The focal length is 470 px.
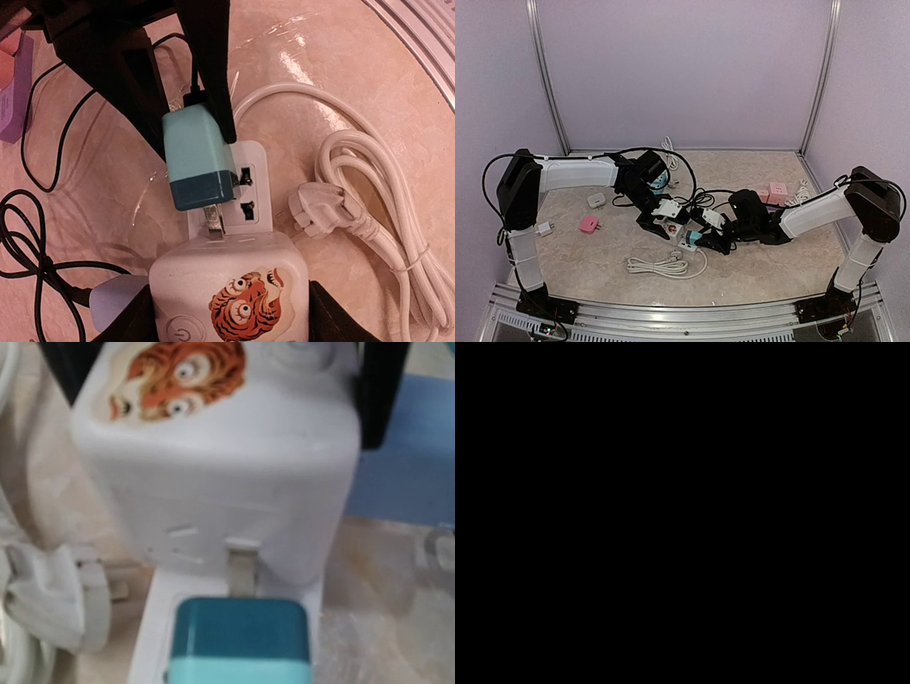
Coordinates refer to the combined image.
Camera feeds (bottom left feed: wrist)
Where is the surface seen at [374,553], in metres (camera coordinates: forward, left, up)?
(0.169, -0.054, -0.015)

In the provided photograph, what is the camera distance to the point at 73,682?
0.147 meters

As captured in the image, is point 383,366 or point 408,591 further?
point 408,591

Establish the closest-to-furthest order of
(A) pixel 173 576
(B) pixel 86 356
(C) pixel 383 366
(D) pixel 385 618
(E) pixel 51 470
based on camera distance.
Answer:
(C) pixel 383 366, (B) pixel 86 356, (A) pixel 173 576, (D) pixel 385 618, (E) pixel 51 470

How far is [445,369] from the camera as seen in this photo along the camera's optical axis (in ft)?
0.709

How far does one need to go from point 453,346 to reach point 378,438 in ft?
0.561

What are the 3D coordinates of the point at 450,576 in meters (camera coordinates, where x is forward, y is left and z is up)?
(0.164, -0.082, -0.024)

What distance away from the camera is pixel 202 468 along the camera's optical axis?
0.274ft

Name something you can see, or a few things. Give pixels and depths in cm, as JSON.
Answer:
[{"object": "light blue adapter", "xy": [435, 454], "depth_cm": 10.4}, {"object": "teal plug", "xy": [238, 668], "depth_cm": 8.1}]

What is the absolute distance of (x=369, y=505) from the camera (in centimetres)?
12.6

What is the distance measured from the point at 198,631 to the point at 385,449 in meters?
0.059

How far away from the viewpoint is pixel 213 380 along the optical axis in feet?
0.286

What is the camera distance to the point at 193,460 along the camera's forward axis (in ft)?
0.271

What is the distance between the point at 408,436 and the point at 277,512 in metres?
0.038

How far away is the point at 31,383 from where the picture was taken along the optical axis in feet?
0.700

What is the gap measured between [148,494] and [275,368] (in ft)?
0.115

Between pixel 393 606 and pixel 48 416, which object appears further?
pixel 48 416

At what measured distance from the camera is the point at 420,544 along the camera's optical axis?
0.559 feet
